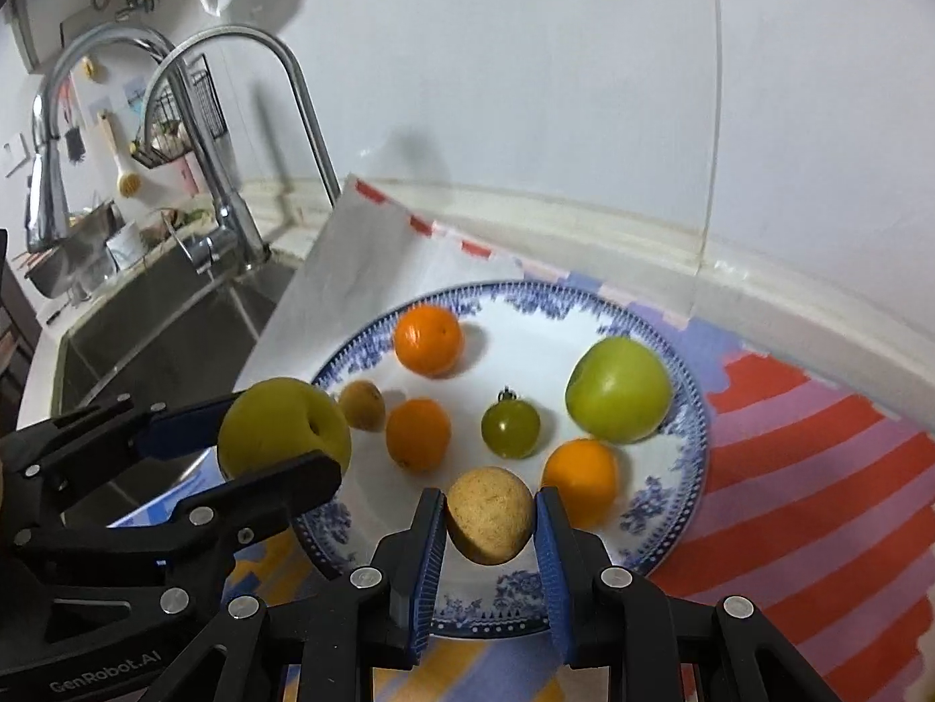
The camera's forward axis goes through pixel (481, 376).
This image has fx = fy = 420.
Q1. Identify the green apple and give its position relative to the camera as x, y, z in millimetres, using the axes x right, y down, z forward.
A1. [54, 1, 167]

